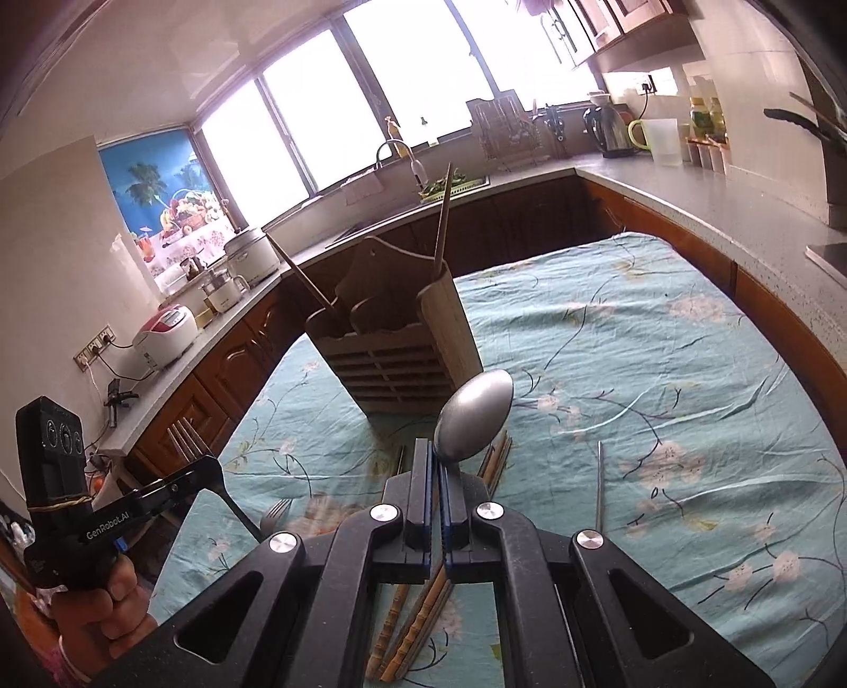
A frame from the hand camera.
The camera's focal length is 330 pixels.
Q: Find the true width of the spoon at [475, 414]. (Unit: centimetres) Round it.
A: 2 cm
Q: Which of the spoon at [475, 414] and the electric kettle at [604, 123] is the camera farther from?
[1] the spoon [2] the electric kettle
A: 2
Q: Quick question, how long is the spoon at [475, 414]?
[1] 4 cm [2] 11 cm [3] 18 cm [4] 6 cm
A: 1
